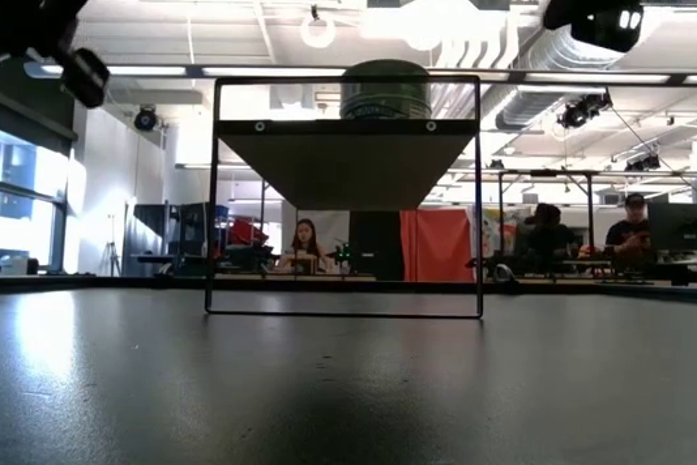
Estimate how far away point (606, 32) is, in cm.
38.5
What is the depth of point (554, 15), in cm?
30.7
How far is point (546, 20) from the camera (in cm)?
31.1
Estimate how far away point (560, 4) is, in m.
0.306
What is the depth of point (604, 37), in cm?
38.5
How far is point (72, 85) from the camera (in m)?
0.380
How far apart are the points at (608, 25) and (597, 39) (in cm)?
1.3
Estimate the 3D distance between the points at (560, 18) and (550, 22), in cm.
0.8
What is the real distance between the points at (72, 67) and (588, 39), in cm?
47.6
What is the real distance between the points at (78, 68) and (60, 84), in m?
0.028
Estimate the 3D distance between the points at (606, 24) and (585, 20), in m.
0.027
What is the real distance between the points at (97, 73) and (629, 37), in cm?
49.4
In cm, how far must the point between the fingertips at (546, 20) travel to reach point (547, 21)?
0.3
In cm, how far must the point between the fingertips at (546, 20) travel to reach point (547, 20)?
0.3
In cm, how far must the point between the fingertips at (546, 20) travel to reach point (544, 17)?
0.4
